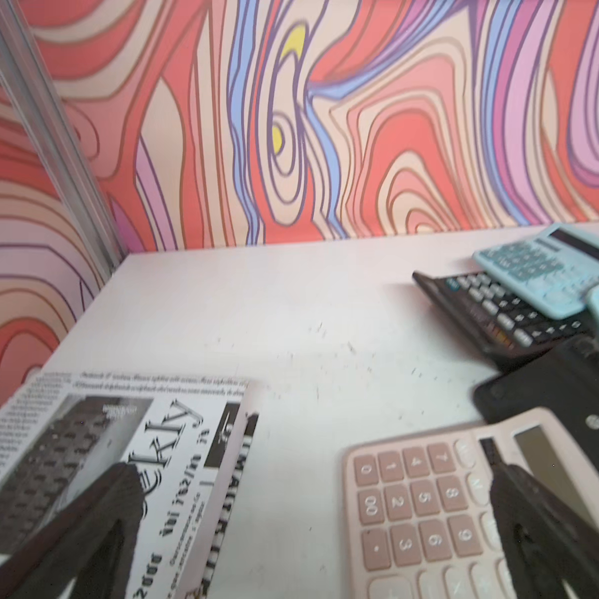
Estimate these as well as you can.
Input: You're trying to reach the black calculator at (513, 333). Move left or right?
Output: That's right.
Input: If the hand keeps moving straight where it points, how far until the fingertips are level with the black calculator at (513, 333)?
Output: Roughly 19.5 cm ahead of the tips.
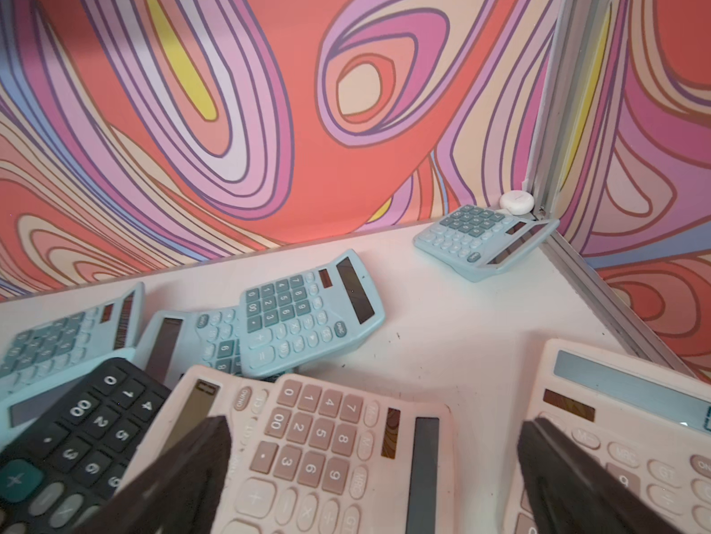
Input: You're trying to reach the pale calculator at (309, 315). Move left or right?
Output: That's left.
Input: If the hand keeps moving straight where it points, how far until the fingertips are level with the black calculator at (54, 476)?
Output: Roughly 5.5 cm ahead of the tips.
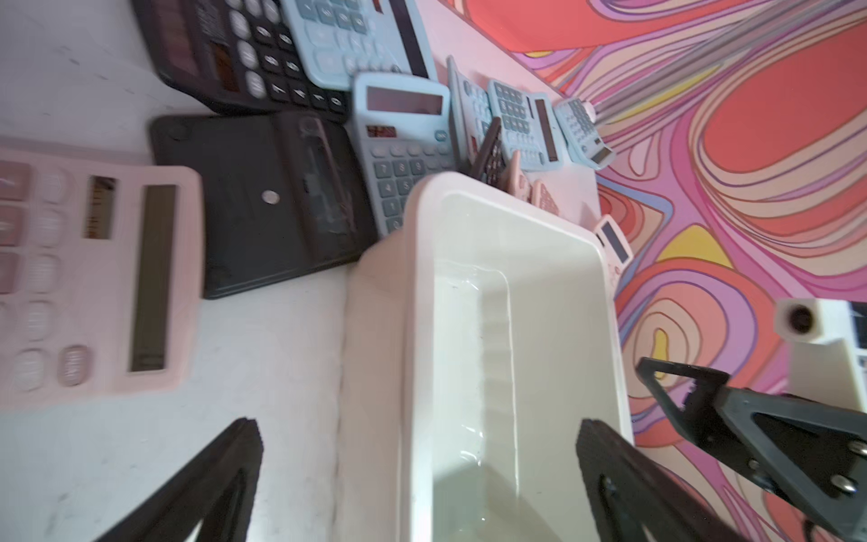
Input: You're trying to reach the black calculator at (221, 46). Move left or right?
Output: That's left.
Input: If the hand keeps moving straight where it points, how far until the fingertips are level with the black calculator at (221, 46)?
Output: Roughly 19.5 cm ahead of the tips.
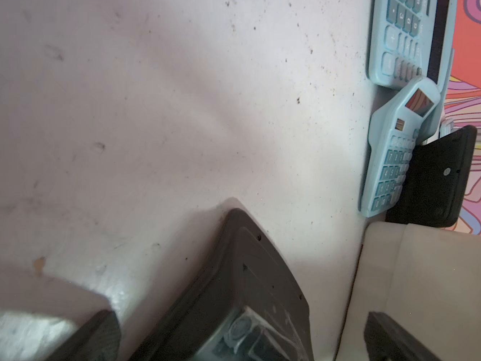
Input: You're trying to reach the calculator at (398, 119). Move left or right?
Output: That's right.
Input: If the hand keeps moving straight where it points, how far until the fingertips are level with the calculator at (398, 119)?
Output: Roughly 19.0 cm ahead of the tips.
